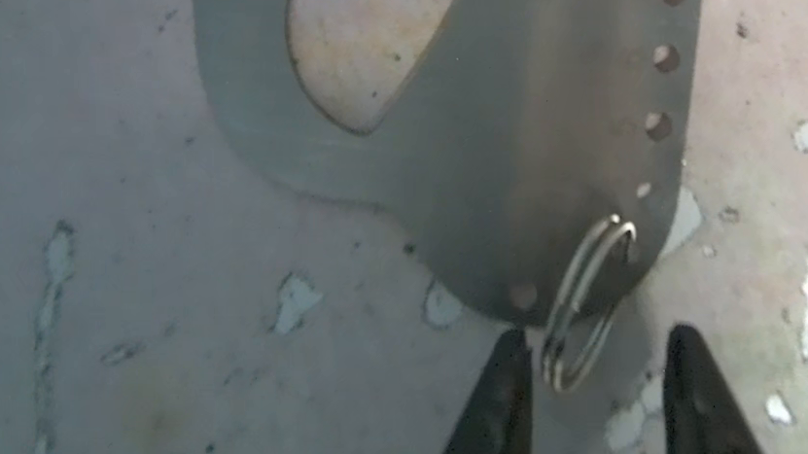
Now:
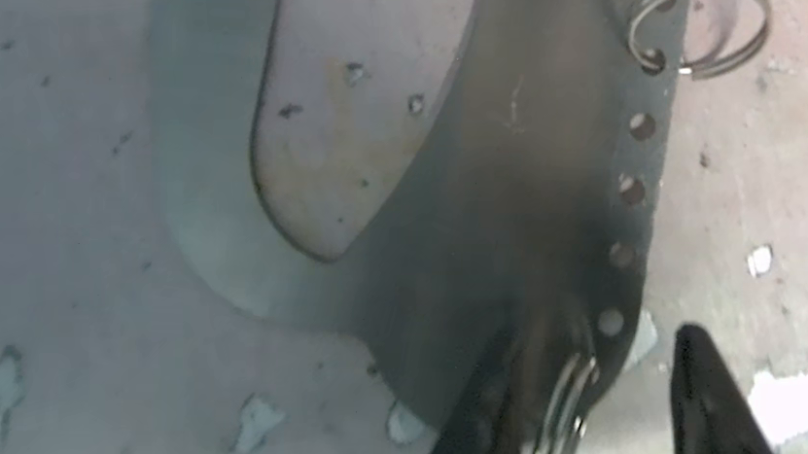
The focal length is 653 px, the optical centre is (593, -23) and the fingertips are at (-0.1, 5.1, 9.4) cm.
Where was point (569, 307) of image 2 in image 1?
[603, 189]
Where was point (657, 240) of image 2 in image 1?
[695, 113]
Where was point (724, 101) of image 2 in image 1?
out of view
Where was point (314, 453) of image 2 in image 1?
[352, 335]
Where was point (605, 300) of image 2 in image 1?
[643, 176]
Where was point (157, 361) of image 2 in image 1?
[199, 236]
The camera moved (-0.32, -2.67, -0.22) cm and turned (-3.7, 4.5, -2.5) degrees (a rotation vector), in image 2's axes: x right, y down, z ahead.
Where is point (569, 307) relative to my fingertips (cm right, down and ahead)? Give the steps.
Same point in image 1: (603, 189)
Lens distortion: small
Without the rotation = (603, 189) rotated by (3.7, -4.5, 2.5) degrees = (544, 143)
Disparity in y = 143 − 307 = -164 px
Pixels from centre = 143 − (-23) = 166 px
Depth = (focal length × move down − pixels from centre × move ahead) / disparity = (653 × (-2.67) − 166 × (-0.22)) / (-164) = (-1743.51 − (-36.52)) / (-164) = -1706.99 / (-164) = 10.4 cm
Right of the camera ≈ -0.4 cm
Down from the camera ≈ 4.9 cm
Offset = (right, down, depth) − fingertips = (-0.4, 4.9, 10.4) − (-0.1, 5.1, 9.4) = (-0.3, -0.2, 1.0) cm
Is that point where the fingertips would close? maybe
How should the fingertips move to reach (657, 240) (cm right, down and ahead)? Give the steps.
Same point in image 1: (695, 113)
Lens distortion: small
Without the rotation = (695, 113) rotated by (3.7, -4.5, 2.5) degrees = (637, 72)
Disparity in y = 72 − 240 = -168 px
Pixels from centre = 72 − (-23) = 95 px
Depth = (focal length × move down − pixels from centre × move ahead) / disparity = (653 × (-2.67) − 95 × (-0.22)) / (-168) = (-1743.51 − (-20.9)) / (-168) = -1722.61 / (-168) = 10.3 cm
Right of the camera ≈ 1.0 cm
Down from the camera ≈ 3.8 cm
Offset = (right, down, depth) − fingertips = (1.0, 3.8, 10.3) − (-0.1, 5.1, 9.4) = (1.1, -1.3, 0.9) cm
Is that point where the fingertips would close? maybe
